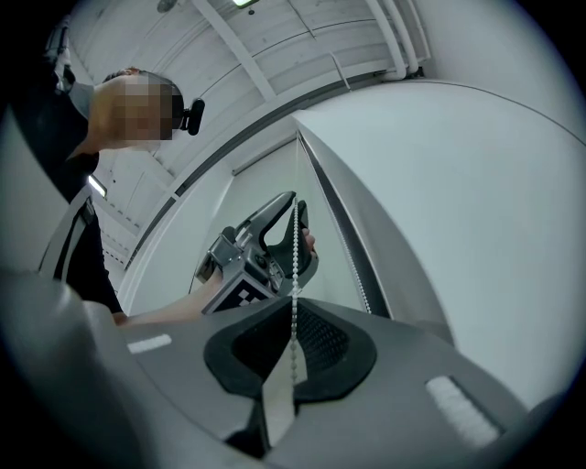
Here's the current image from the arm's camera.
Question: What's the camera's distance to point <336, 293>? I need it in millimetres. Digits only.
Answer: 287

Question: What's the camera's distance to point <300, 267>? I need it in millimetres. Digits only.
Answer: 169

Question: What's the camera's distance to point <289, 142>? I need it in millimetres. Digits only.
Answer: 1048

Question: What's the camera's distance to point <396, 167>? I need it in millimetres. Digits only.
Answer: 115

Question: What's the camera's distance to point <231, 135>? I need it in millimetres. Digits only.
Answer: 1051

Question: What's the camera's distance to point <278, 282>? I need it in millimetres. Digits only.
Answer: 158

